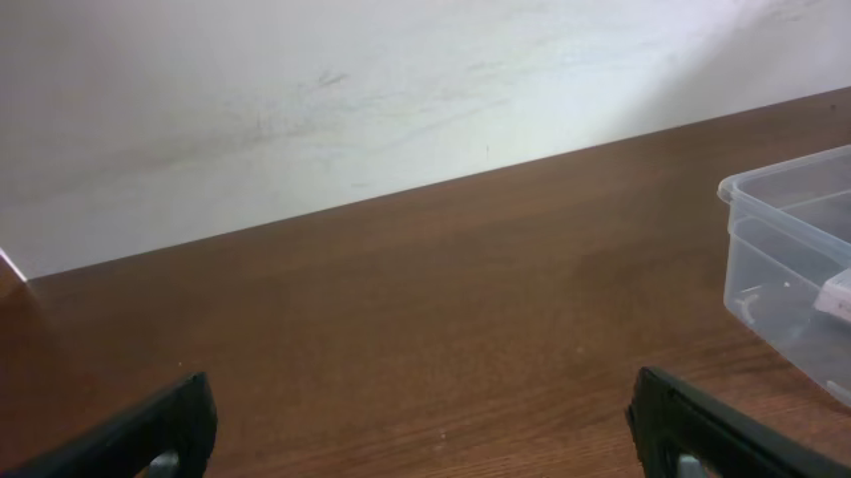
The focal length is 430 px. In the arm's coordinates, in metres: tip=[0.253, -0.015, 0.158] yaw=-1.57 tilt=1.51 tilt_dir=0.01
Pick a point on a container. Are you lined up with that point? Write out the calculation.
Container: pixel (787, 198)
Going straight down, the gripper lands: below the image
Offset right in the image ≈ 0.233 m
Offset up in the image ≈ 0.202 m
Image right, in the arm's axes = (cos(yaw), sin(yaw)) = (cos(-1.57), sin(-1.57)) = (0.001, -1.000)
Image up, in the arm's axes = (-sin(yaw), cos(yaw)) = (1.000, 0.001)
Move = offset right * image right + offset up * image up = 0.233 * (0.001, -1.000) + 0.202 * (1.000, 0.001) = (0.202, -0.233) m
Target = tip + move = (0.253, -0.015) + (0.202, -0.233) = (0.455, -0.248) m
Distance to move = sqrt(0.202^2 + (-0.233)^2) = 0.308 m
Lined up (within 0.02 m)? 0.308 >= 0.02, so no
